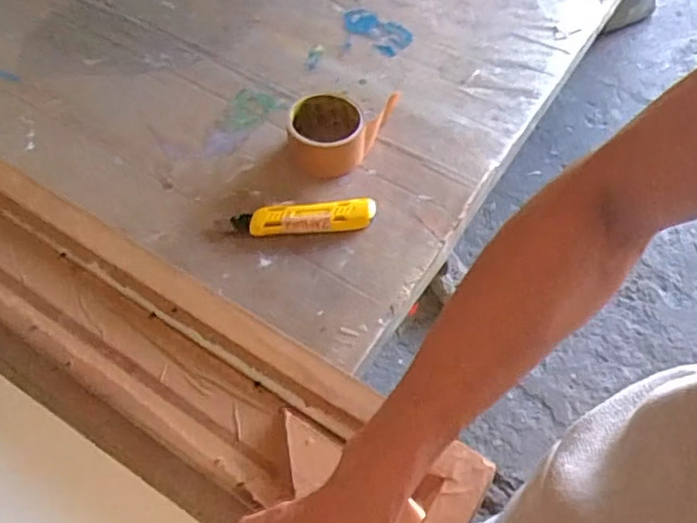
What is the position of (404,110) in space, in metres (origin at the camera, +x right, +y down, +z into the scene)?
(0.069, -0.186, 0.728)

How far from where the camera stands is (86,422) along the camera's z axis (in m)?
0.487

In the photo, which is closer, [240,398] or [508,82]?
[240,398]

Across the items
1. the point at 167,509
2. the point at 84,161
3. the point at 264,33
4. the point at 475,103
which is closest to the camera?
the point at 167,509

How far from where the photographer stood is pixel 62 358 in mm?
499

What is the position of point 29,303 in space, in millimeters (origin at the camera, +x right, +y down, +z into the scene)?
(-284, 37, 526)

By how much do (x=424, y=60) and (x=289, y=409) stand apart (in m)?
0.526

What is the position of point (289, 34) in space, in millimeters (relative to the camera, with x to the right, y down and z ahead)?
(-82, -313, 816)

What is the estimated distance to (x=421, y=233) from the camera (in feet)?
2.049

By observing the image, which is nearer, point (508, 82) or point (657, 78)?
point (508, 82)

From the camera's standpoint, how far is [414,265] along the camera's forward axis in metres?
0.599

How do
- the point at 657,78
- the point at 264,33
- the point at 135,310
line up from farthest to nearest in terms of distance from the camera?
1. the point at 657,78
2. the point at 264,33
3. the point at 135,310

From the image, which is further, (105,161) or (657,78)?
(657,78)

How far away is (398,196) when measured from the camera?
65.1 cm

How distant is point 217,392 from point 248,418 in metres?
0.035

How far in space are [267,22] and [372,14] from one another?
151mm

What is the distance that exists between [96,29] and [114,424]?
1.928 feet

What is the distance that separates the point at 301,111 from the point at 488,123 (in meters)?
0.232

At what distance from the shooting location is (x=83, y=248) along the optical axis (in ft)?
1.809

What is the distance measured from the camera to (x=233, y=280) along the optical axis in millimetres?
585

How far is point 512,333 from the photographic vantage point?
348mm

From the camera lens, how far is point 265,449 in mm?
460

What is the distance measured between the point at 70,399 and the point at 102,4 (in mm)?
613
